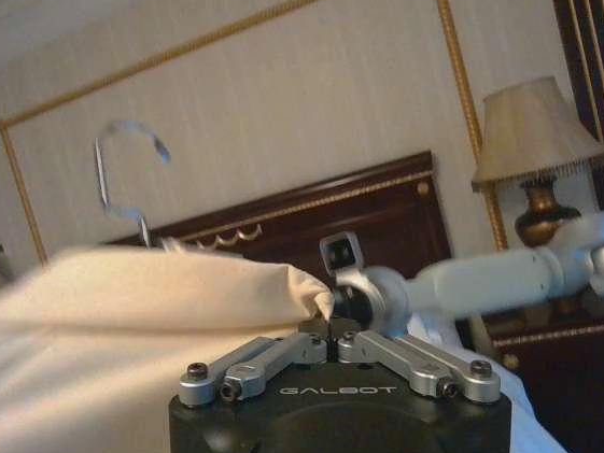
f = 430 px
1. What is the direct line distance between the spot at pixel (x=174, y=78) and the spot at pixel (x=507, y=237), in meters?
1.691
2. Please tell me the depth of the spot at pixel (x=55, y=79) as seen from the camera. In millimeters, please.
2238
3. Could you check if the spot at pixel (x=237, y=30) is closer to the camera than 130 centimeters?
no
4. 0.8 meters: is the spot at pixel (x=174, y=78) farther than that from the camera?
yes
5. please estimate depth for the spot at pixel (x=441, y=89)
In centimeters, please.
177.2
